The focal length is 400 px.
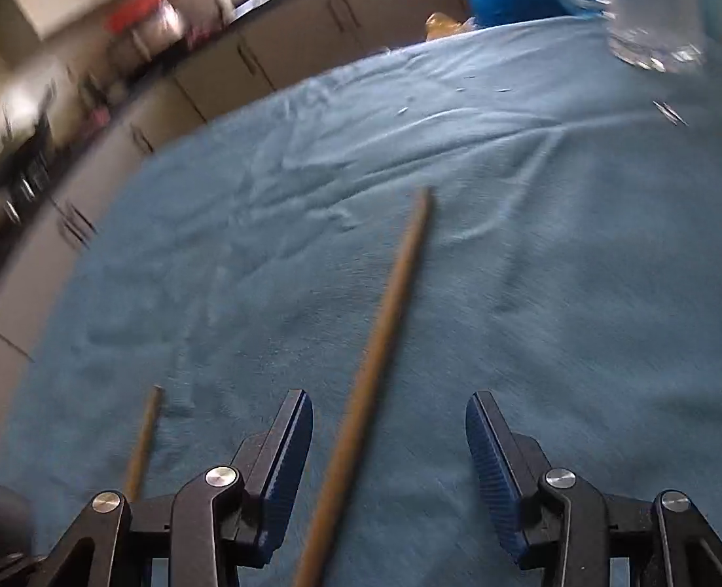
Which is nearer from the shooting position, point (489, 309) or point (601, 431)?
point (601, 431)

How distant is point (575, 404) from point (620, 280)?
0.054m

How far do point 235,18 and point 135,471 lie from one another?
4.782 ft

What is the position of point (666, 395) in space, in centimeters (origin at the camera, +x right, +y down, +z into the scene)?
(9.9, 3.4, 10.0)

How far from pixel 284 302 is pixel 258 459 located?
0.402ft

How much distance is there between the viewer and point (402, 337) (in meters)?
0.160

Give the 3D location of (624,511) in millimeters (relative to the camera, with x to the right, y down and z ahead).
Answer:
(54, 46, 61)

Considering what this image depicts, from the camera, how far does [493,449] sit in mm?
86

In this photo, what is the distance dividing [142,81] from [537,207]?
5.181 feet

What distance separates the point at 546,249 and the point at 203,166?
34.6 centimetres

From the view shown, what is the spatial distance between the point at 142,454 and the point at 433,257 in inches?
7.15

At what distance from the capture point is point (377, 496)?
126mm

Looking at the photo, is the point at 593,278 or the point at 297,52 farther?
the point at 297,52

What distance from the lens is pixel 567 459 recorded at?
4.17 inches

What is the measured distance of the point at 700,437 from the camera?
0.284ft

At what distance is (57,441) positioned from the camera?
22.6 centimetres

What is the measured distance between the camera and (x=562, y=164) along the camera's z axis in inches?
6.95

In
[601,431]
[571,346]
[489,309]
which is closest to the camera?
[601,431]

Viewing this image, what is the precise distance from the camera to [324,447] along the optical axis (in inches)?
5.72

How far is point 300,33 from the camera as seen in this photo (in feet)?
3.772

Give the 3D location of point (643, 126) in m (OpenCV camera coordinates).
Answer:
(0.155, -0.094, 0.168)

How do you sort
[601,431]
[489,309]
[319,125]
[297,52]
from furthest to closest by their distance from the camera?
[297,52]
[319,125]
[489,309]
[601,431]

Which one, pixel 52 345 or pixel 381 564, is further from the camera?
pixel 52 345
